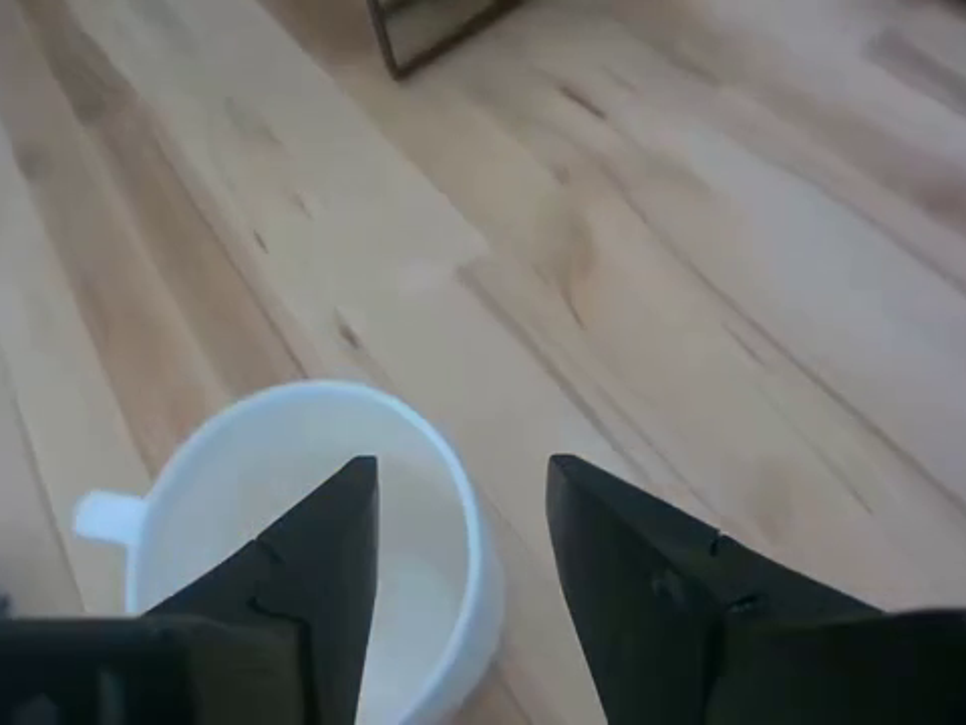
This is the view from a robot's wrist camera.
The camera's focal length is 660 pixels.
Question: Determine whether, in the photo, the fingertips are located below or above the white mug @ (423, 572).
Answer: above

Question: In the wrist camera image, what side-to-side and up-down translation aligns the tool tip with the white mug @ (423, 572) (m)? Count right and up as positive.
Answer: -0.003, -0.093

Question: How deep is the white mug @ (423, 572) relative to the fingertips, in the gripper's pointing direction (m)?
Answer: 0.094

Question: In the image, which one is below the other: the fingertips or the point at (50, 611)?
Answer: the point at (50, 611)

